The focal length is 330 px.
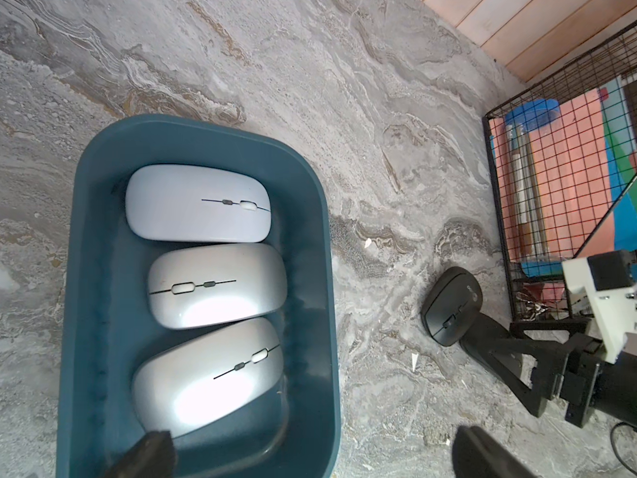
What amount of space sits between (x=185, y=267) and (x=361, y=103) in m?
0.274

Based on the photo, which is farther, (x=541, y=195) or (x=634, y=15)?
(x=634, y=15)

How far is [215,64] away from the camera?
1.024 ft

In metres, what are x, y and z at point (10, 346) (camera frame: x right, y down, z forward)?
(-0.195, 0.064, 0.201)

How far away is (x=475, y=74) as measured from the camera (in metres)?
0.531

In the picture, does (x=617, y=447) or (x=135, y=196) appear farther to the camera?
(x=617, y=447)

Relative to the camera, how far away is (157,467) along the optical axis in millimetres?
81

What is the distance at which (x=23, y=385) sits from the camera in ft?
0.653

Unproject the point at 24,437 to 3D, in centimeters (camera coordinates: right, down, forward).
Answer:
(-18.3, 11.6, 19.4)

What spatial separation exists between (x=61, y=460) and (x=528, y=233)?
0.539 meters

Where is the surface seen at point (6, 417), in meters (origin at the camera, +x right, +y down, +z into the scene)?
(-0.192, 0.103, 0.192)

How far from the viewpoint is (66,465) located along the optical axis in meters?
0.152

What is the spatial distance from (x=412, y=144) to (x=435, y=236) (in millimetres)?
115

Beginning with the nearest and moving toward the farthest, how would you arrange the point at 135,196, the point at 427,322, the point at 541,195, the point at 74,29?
the point at 135,196 → the point at 74,29 → the point at 427,322 → the point at 541,195

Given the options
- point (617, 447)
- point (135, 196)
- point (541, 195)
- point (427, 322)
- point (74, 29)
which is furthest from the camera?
point (617, 447)

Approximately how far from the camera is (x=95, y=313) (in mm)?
209

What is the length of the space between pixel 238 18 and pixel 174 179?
0.188 meters

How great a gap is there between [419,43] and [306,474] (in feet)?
1.655

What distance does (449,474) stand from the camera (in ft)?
1.142

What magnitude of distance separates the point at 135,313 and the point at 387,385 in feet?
0.803

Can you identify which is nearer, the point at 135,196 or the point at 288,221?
the point at 135,196

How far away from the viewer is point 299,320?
0.276 meters

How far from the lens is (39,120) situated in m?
0.235
